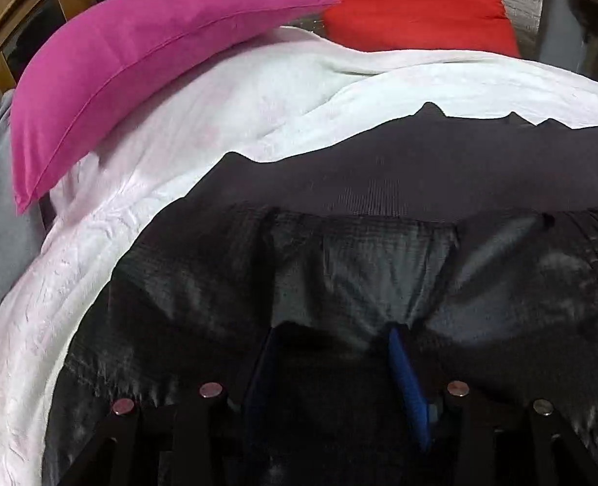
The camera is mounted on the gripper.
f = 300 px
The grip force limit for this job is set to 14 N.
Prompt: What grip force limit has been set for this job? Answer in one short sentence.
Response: The grip force limit is 14 N.

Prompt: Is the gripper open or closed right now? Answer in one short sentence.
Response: The gripper looks open, with a gap between its two fingers.

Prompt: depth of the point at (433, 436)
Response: About 5.6 centimetres.

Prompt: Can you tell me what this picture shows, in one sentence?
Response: A two-fingered gripper reaches toward a shiny black garment spread over a pale, rumpled cloth, with a magenta pillow and something red behind it.

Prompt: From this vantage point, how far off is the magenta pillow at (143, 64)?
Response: About 21.4 centimetres.

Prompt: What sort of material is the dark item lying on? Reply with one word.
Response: Fabric

